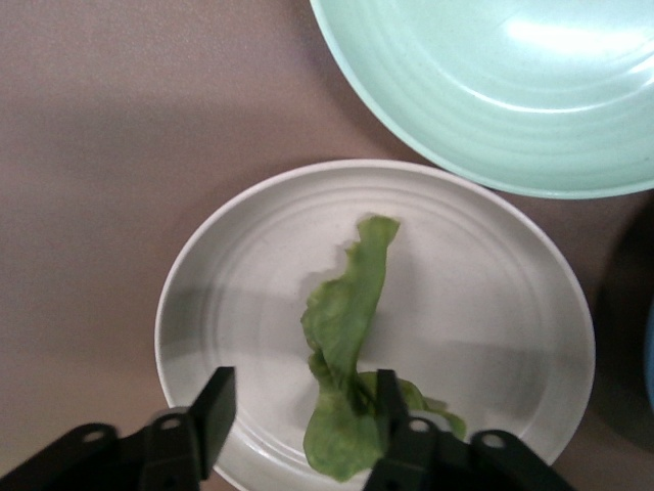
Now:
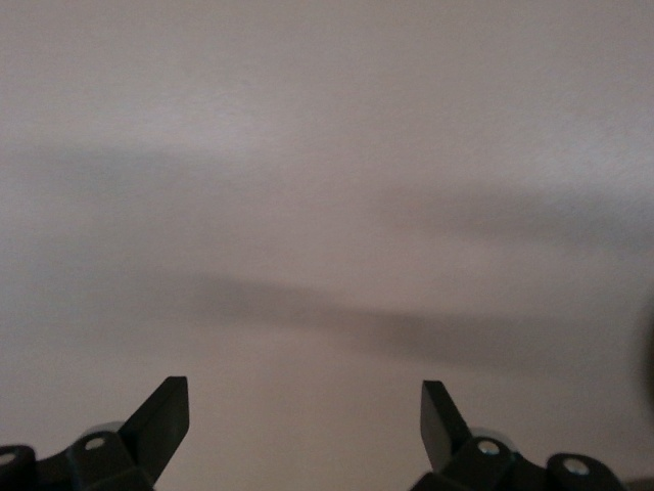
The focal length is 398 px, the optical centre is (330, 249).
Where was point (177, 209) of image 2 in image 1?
out of view
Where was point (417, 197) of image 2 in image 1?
out of view
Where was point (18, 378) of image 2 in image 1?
out of view
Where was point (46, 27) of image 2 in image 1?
out of view
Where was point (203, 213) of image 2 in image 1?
out of view
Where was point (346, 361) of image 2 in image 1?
out of view
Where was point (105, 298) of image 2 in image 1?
out of view
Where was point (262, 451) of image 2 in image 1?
out of view
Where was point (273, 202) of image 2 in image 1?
out of view
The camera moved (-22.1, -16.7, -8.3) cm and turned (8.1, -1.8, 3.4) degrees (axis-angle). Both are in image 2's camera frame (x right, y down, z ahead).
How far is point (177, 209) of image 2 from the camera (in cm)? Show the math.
Match in image 1: out of view, so can't triangulate
Depth by eye ≈ 26.7 cm
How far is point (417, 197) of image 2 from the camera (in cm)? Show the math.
Match in image 1: out of view, so can't triangulate
Depth by eye ≈ 24.7 cm
